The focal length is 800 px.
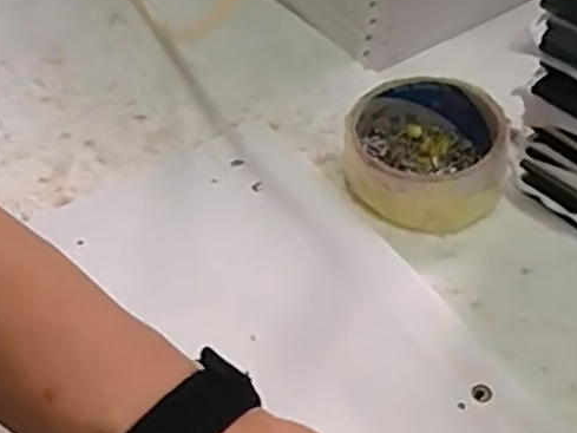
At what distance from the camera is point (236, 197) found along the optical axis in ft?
1.416

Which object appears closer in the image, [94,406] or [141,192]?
[94,406]

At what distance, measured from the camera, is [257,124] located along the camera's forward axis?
19.39 inches

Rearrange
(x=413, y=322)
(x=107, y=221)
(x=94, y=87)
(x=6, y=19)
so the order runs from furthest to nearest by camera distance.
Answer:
(x=6, y=19), (x=94, y=87), (x=107, y=221), (x=413, y=322)

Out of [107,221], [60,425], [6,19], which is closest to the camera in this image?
[60,425]

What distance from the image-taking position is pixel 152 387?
246 millimetres

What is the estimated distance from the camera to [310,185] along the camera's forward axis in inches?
17.72

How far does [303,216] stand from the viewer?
426 mm

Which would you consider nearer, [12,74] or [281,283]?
[281,283]

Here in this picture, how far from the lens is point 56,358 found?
247mm

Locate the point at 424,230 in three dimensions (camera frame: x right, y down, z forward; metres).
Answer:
(0.072, 0.008, 0.423)

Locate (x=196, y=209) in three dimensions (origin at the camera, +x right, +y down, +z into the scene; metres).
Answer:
(-0.049, -0.004, 0.425)

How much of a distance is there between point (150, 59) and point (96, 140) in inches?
3.35

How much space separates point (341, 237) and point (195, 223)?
7.7 centimetres

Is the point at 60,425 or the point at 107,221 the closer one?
the point at 60,425

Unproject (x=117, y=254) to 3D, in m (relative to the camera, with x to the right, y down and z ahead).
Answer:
(-0.087, 0.019, 0.408)

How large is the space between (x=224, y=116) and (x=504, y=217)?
7.09 inches

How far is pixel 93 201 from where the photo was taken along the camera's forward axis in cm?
43.8

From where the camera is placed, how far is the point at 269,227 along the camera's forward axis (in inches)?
16.35

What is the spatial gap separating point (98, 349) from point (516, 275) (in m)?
0.235

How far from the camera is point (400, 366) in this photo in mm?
355

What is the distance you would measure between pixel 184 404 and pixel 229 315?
12.6cm
